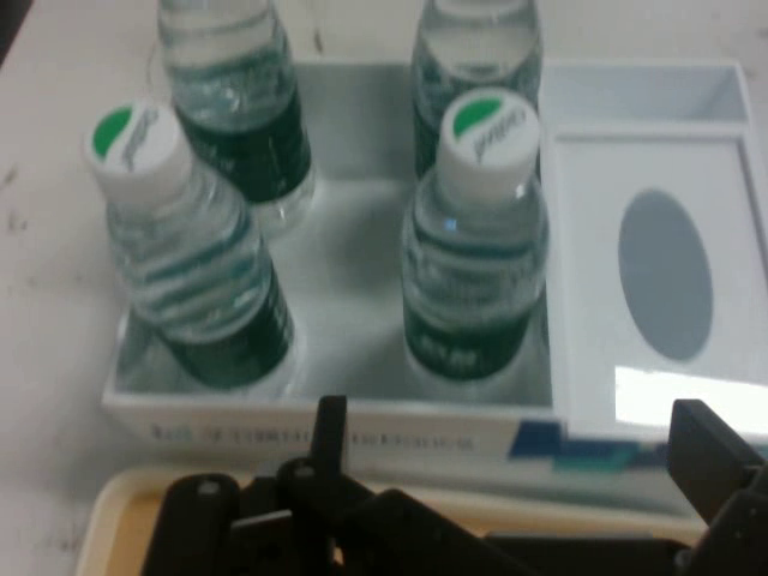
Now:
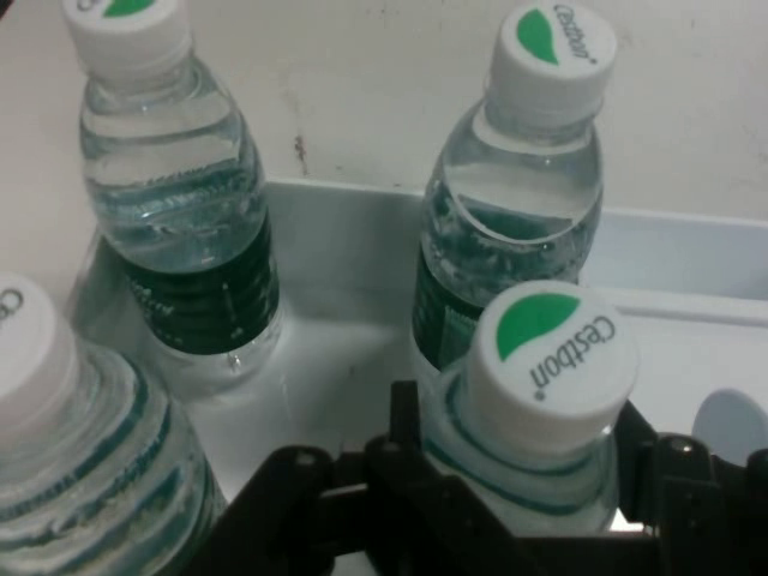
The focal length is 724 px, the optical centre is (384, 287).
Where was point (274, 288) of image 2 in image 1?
[306, 149]
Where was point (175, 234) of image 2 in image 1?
[231, 102]
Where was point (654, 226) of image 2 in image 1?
[601, 73]
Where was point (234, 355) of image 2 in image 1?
[280, 208]
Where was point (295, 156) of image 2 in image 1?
[316, 49]
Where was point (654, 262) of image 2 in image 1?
[605, 104]
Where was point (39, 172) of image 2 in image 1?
[107, 79]
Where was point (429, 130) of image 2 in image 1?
hidden
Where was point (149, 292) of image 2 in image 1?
[215, 150]
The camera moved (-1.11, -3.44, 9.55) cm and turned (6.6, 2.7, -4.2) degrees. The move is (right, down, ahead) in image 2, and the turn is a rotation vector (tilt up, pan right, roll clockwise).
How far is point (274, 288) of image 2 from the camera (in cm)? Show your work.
Same point in image 1: (306, 149)
Lens distortion: small
Without the rotation = (306, 149) rotated by (-6.6, -2.7, 4.2) degrees = (280, 227)
Disparity in y = 227 - 288 = -61 px
Pixels from centre = 227 - 287 = -60 px
Depth = (focal length × move down - pixels from centre × move ahead) / disparity = (724 × (-3.44) - (-60) × 9.55) / (-61) = (-2490.56 - (-573)) / (-61) = -1917.56 / (-61) = 31.4 cm
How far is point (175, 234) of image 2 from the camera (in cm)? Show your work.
Same point in image 1: (231, 102)
Lens distortion: small
Without the rotation = (231, 102) rotated by (-6.6, -2.7, 4.2) degrees = (210, 175)
Disparity in y = 175 - 234 = -59 px
Pixels from centre = 175 - 287 = -112 px
Depth = (focal length × move down - pixels from centre × move ahead) / disparity = (724 × (-3.44) - (-112) × 9.55) / (-59) = (-2490.56 - (-1069.6)) / (-59) = -1420.96 / (-59) = 24.1 cm
